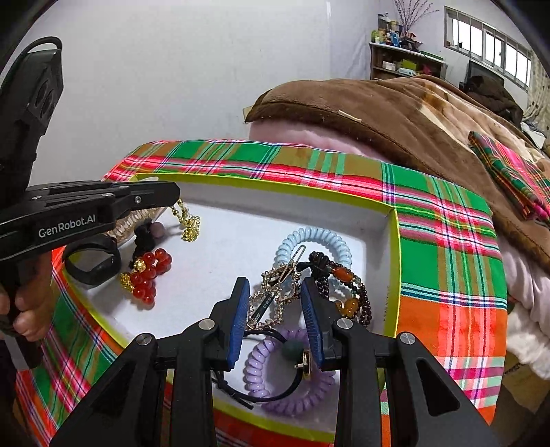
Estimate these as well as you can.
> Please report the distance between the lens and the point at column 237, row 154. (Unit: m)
0.259 meters.
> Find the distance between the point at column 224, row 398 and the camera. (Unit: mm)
93 millimeters.
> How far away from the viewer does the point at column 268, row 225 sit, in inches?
6.9 inches.
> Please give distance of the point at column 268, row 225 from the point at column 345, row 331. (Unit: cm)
11.7 centimeters.
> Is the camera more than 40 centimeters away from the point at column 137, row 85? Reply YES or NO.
YES.
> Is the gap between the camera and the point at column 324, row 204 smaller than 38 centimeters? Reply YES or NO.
YES.
